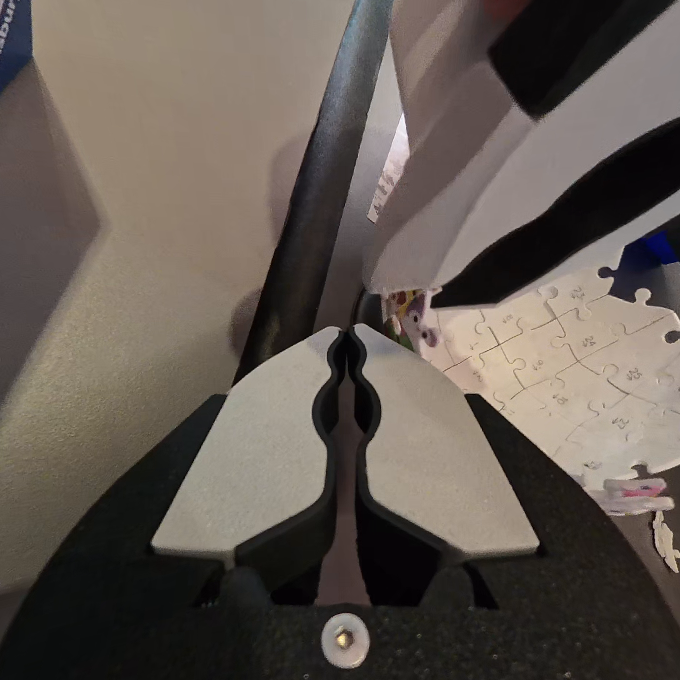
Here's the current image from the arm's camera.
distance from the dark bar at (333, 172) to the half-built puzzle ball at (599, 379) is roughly 5.8 inches
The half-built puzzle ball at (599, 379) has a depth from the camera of 6.7 inches.
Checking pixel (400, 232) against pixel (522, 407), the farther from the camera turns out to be pixel (522, 407).
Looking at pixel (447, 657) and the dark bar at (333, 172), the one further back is the dark bar at (333, 172).
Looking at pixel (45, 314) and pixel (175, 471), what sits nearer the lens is pixel (175, 471).
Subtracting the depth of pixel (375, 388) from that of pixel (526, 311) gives 3.5 inches.
